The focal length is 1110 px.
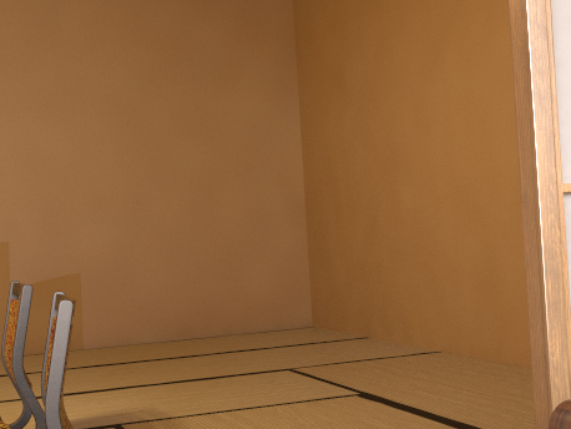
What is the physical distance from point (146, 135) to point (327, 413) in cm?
349

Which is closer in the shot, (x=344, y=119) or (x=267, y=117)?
(x=344, y=119)

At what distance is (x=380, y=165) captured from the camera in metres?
6.17

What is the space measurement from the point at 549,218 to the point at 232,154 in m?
6.10

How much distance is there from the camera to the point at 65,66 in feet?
22.8

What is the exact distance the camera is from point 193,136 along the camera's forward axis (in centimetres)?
720

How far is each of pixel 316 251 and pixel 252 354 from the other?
4.61 ft

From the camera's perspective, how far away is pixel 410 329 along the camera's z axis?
5.90m

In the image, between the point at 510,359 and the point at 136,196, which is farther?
the point at 136,196

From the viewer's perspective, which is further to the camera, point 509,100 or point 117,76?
point 117,76

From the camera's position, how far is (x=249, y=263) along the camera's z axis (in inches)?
287

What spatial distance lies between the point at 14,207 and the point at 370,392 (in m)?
3.22

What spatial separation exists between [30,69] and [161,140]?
2.97 ft

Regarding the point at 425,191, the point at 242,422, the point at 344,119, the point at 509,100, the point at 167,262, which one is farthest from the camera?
the point at 167,262

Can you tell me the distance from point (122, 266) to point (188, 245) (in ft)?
1.45

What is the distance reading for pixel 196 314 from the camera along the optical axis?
717 cm

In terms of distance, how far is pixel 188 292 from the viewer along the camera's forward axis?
282 inches

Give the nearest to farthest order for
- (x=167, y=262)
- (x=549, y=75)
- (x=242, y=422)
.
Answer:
1. (x=549, y=75)
2. (x=242, y=422)
3. (x=167, y=262)

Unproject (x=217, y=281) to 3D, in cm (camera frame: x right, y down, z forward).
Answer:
(-44, 43, 722)

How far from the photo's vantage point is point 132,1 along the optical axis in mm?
7097

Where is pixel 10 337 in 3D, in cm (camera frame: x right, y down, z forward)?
(-96, 43, 395)

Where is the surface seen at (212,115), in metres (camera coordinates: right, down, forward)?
(-0.47, -0.65, 7.24)

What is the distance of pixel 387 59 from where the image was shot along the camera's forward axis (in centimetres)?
601
